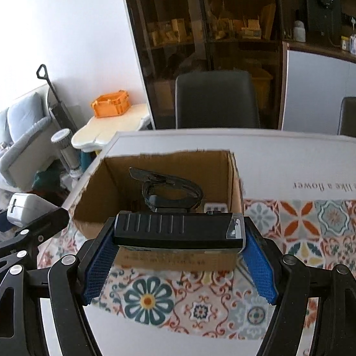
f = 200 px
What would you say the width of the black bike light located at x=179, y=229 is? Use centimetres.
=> 2.1
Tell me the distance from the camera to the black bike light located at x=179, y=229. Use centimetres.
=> 10.4
